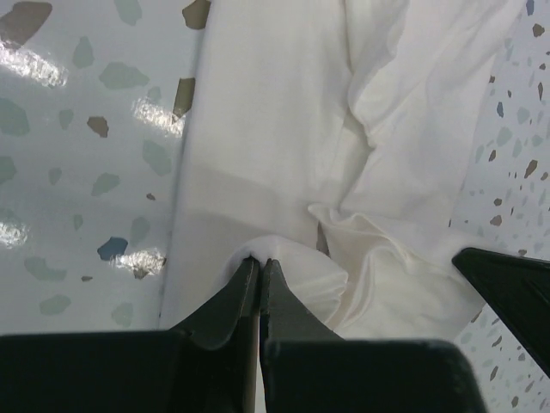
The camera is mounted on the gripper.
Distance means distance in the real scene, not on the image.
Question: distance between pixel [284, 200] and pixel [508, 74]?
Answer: Somewhere around 25.2 centimetres.

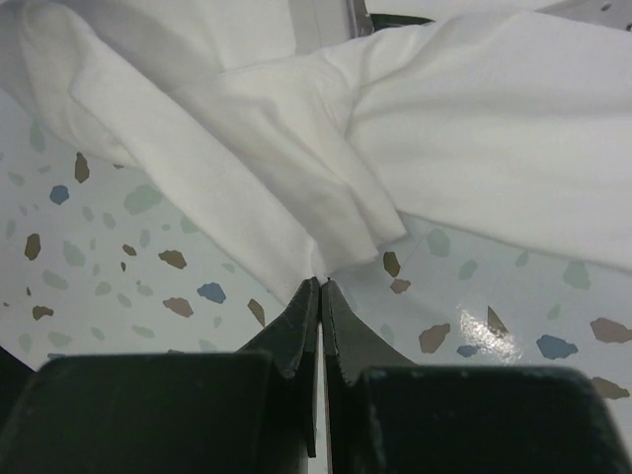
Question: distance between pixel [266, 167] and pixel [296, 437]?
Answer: Somewhere around 15.5 centimetres.

